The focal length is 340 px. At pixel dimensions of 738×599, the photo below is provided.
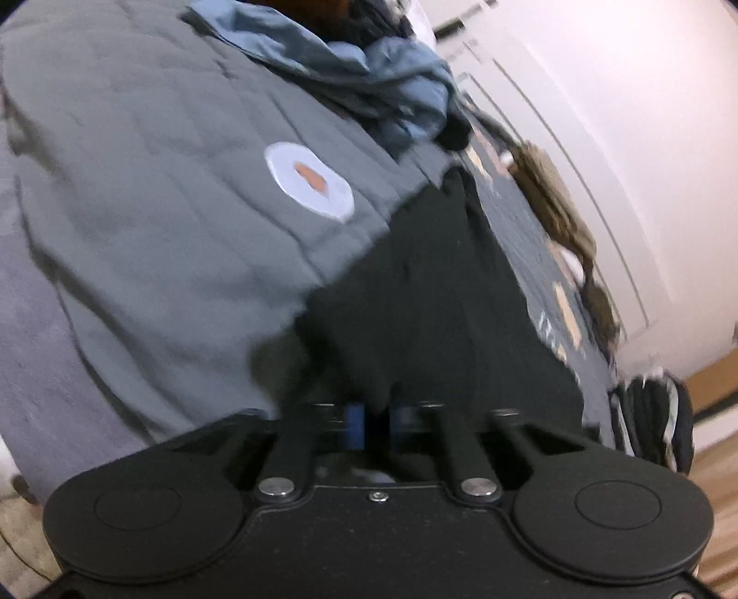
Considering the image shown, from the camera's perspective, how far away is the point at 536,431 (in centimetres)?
8.2

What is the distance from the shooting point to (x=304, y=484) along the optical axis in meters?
0.060

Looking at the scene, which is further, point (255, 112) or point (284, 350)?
point (255, 112)

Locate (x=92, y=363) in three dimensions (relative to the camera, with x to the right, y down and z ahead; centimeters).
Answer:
(-10.6, 2.2, 9.3)

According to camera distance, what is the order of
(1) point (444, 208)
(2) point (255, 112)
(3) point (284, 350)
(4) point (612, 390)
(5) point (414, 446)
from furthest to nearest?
(4) point (612, 390) > (1) point (444, 208) > (2) point (255, 112) > (3) point (284, 350) > (5) point (414, 446)

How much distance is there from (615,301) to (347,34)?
193.9 centimetres

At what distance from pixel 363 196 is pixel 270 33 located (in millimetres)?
190

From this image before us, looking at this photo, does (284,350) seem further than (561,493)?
Yes

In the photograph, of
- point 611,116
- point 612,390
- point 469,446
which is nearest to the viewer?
point 469,446

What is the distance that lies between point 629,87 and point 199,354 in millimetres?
2146

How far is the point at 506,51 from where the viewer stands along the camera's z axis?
4.610 feet

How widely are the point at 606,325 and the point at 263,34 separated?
1613 mm

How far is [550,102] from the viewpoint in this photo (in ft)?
4.657

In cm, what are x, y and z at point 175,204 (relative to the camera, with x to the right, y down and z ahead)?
(-9.1, -4.4, 13.1)

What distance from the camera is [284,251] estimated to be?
0.550 ft

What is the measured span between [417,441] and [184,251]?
11.6cm

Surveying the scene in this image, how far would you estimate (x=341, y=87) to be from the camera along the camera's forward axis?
29.0 centimetres

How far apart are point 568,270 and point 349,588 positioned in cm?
164.1

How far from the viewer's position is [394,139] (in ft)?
1.104

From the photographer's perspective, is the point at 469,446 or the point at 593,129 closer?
the point at 469,446

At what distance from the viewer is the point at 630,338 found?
1698mm

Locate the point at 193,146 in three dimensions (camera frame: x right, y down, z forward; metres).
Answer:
(-0.099, -0.084, 0.151)

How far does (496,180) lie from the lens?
36.95 inches
